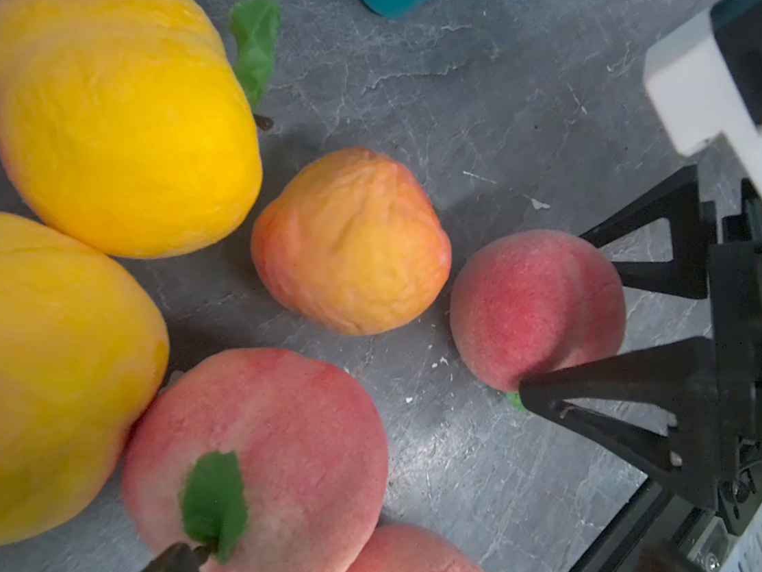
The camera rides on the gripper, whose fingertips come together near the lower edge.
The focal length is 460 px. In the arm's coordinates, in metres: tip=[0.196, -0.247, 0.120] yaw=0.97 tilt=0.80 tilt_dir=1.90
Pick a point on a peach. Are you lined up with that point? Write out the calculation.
Peach: pixel (266, 406)
Where the gripper would land if it went straight down: (343, 514)
Gap right in the picture ~ -0.020 m
Gap up in the picture ~ 0.027 m
Picture right, in the arm's axes = (cos(yaw), sin(yaw)) = (cos(0.97), sin(0.97)) = (0.565, 0.825)
Picture up, in the arm's axes = (-sin(yaw), cos(yaw)) = (-0.825, 0.565)
Move = gap right * picture right + gap up * picture up = -0.020 * (0.565, 0.825) + 0.027 * (-0.825, 0.565) = (-0.034, -0.001) m
New position = tip + move = (0.196, -0.247) + (-0.034, -0.001) = (0.162, -0.248) m
Distance to move = sqrt((-0.034)**2 + (-0.001)**2) = 0.034 m
Lined up (within 0.02 m)? 0.034 >= 0.02, so no
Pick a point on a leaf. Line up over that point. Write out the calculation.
Leaf: pixel (257, 18)
Where the gripper would land if it went straight down: (343, 514)
Gap right in the picture ~ -0.025 m
Gap up in the picture ~ 0.145 m
Picture right, in the arm's axes = (cos(yaw), sin(yaw)) = (cos(0.97), sin(0.97)) = (0.565, 0.825)
Picture up, in the arm's axes = (-sin(yaw), cos(yaw)) = (-0.825, 0.565)
Move = gap right * picture right + gap up * picture up = -0.025 * (0.565, 0.825) + 0.145 * (-0.825, 0.565) = (-0.134, 0.061) m
New position = tip + move = (0.196, -0.247) + (-0.134, 0.061) = (0.062, -0.186) m
Distance to move = sqrt((-0.134)**2 + 0.061**2) = 0.147 m
Lined up to begin with (within 0.02 m)? 0.147 >= 0.02, so no
